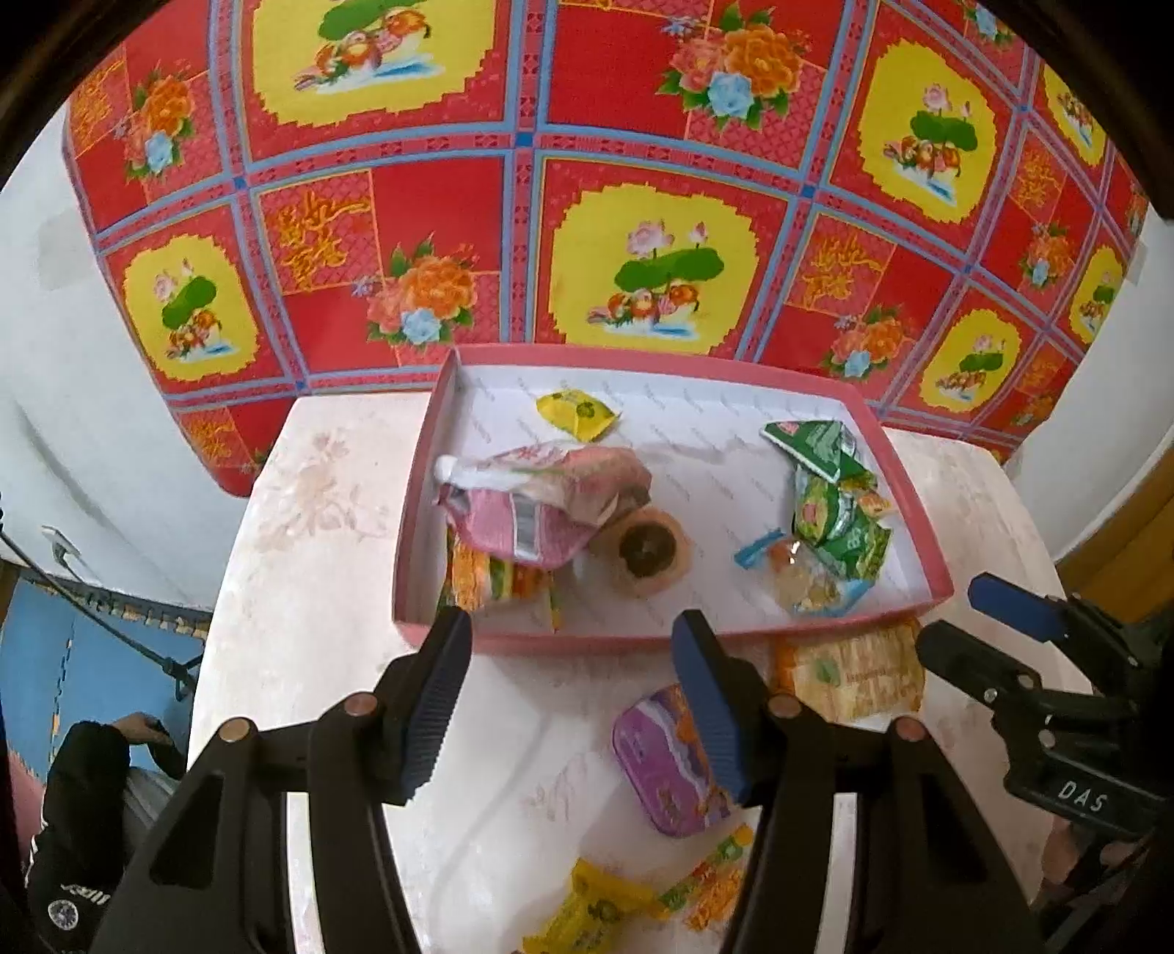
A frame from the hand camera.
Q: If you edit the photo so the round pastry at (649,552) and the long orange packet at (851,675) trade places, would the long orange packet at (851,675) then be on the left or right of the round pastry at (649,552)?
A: left
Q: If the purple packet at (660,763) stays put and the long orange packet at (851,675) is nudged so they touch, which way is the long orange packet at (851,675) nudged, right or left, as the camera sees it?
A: left
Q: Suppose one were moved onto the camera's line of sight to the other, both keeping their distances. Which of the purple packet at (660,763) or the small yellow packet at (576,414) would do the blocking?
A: the purple packet
